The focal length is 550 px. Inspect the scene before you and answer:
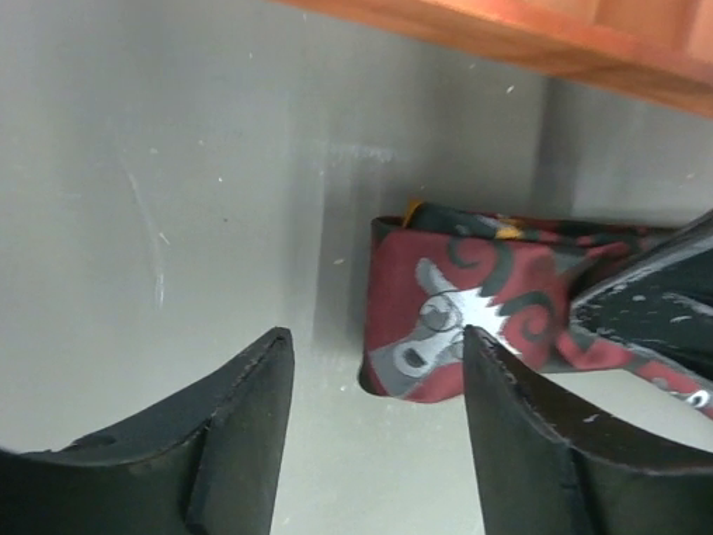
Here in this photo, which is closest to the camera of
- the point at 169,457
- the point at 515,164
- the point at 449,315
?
the point at 169,457

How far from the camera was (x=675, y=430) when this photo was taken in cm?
27.9

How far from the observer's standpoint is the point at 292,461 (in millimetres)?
218

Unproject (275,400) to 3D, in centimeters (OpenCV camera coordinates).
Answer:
(-1.9, 3.1, 12.8)

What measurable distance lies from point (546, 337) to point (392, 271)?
59mm

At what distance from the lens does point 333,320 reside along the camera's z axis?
0.208 meters

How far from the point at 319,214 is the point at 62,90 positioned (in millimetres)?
88

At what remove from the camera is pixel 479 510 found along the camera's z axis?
0.253 m

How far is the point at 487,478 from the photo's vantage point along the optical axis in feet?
0.376

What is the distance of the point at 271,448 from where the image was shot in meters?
0.122

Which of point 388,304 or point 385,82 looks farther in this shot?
point 385,82

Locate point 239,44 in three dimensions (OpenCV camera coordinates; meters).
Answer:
(-0.037, -0.071, 0.176)

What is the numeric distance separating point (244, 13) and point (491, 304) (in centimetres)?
12.1

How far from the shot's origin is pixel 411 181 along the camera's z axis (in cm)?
20.4

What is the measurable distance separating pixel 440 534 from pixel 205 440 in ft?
0.675

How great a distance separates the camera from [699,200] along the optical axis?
0.246 metres

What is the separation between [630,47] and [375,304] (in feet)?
0.361

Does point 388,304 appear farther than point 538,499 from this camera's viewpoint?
Yes

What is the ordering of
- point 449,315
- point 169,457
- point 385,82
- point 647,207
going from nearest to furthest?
point 169,457 → point 449,315 → point 385,82 → point 647,207

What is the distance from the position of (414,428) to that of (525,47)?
0.153 meters

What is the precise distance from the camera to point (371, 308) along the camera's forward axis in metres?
0.175

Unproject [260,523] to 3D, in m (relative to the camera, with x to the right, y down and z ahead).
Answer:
(-0.020, 0.052, 0.112)

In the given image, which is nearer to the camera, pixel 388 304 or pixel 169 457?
pixel 169 457
